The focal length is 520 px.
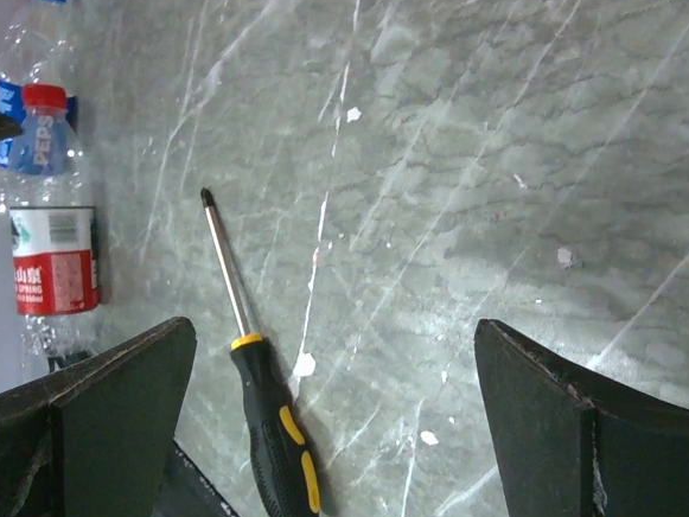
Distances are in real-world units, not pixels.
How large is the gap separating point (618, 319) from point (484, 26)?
0.358 feet

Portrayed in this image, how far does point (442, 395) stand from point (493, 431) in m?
0.076

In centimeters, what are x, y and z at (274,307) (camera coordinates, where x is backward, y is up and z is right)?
(-28.1, -2.7, -3.8)

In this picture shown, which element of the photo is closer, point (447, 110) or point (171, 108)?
point (447, 110)

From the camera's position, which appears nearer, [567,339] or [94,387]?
[94,387]

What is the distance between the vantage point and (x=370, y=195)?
0.737ft

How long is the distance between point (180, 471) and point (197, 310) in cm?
13.1

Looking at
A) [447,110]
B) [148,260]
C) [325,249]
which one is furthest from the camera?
[148,260]

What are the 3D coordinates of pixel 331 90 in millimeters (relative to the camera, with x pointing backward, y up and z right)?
(-237, 77, -6)

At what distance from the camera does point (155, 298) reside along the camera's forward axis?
387 millimetres

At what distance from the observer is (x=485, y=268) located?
0.612 ft

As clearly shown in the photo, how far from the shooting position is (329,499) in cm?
26.0

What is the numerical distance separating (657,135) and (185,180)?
277mm

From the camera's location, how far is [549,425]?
0.091 m

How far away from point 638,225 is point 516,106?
56mm

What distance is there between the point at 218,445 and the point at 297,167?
0.194 metres

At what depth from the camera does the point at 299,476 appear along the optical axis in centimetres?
24.9

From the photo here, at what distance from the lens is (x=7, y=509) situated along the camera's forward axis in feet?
0.232

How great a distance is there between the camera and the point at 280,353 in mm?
281

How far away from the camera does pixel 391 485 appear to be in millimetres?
228

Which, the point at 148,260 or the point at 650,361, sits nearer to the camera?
the point at 650,361

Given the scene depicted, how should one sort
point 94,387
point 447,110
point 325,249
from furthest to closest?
point 325,249, point 447,110, point 94,387

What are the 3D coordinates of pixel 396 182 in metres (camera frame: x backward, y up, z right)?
(-0.214, 0.032, 0.022)
